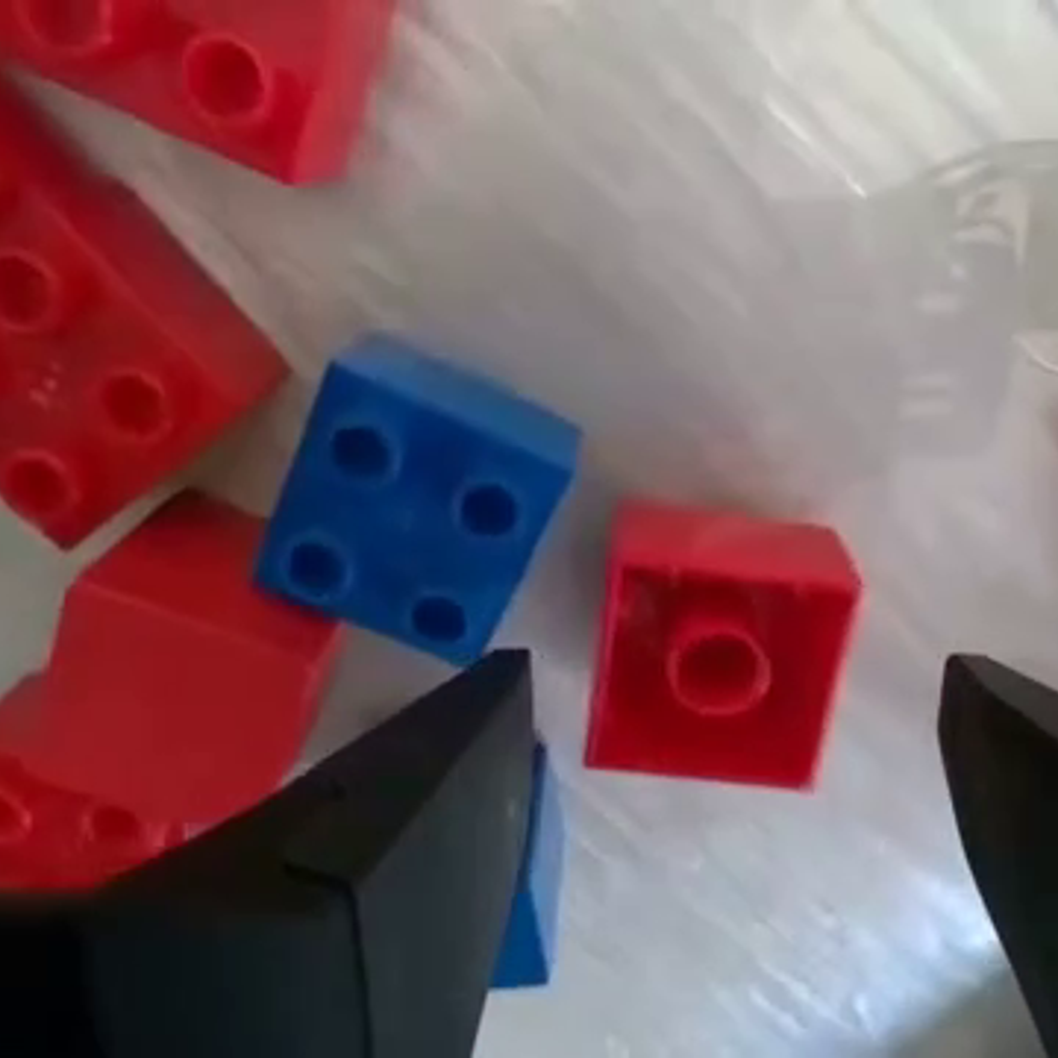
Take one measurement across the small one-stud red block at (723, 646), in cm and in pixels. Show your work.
Real size ~ 3.2 cm
Opposite edges: (602, 632), (844, 661)
Size in the image = sqrt((844 - 602)**2 + (661 - 632)**2) = 244 px
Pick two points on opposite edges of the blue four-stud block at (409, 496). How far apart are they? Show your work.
Real size ~ 3.2 cm
Opposite edges: (296, 453), (540, 546)
Size in the image = sqrt((540 - 296)**2 + (546 - 453)**2) = 261 px
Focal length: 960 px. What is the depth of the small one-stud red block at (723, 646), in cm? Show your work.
Depth = focal length * real size / size in the image = 960 * 3.2 / 244 = 12.6 cm
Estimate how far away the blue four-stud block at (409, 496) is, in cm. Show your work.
Depth = focal length * real size / size in the image = 960 * 3.2 / 261 = 11.8 cm
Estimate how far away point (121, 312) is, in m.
0.107
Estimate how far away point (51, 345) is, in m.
0.108
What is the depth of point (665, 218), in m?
0.126
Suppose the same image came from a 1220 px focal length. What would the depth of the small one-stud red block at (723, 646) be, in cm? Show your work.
Depth = focal length * real size / size in the image = 1220 * 3.2 / 244 = 16.0 cm
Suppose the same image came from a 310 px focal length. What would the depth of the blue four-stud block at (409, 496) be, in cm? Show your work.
Depth = focal length * real size / size in the image = 310 * 3.2 / 261 = 3.8 cm
